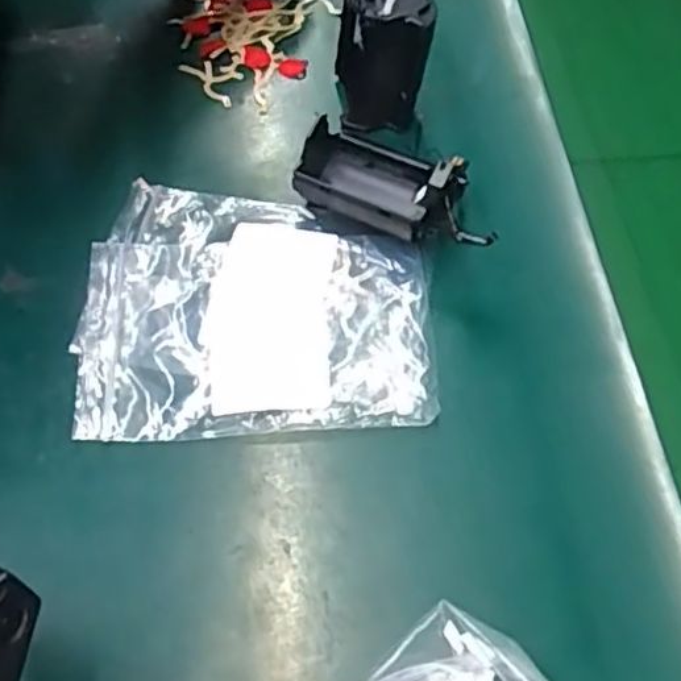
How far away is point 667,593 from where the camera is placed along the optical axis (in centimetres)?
28.8

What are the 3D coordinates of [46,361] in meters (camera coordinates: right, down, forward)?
(-0.130, 0.009, 0.328)

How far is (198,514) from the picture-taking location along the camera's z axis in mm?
295

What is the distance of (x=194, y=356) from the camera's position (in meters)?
0.330

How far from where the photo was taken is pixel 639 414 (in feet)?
1.054

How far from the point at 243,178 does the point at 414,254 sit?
0.097 meters

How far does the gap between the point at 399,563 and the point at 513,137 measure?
230 millimetres

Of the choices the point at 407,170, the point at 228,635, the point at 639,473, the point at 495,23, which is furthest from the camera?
the point at 495,23

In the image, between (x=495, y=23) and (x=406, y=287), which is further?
(x=495, y=23)

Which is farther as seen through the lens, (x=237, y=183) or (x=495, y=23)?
(x=495, y=23)

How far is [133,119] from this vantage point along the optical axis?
41.3cm

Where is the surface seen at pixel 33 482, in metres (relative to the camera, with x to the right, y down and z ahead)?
(-0.124, 0.057, 0.298)

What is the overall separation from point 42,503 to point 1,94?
9.43 inches

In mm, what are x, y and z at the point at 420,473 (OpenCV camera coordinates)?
(30, 52, 310)

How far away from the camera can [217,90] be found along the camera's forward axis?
0.425 m

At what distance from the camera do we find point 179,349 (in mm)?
329

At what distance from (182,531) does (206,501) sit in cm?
1.5

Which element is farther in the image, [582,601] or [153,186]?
[153,186]

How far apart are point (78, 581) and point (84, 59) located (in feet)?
0.979

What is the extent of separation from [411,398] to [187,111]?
0.693 ft

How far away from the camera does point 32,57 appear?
0.431m

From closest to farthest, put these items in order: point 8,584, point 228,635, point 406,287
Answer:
point 8,584
point 228,635
point 406,287

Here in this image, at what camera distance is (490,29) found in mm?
446
